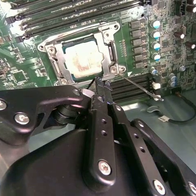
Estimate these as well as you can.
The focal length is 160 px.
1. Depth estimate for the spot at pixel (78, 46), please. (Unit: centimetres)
19.2 centimetres
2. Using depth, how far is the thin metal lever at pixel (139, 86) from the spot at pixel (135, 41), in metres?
0.067 metres
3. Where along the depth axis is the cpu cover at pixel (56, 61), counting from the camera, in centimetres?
20.2 centimetres
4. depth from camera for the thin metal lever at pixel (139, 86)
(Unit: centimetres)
23.7 centimetres
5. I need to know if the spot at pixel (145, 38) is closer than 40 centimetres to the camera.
yep
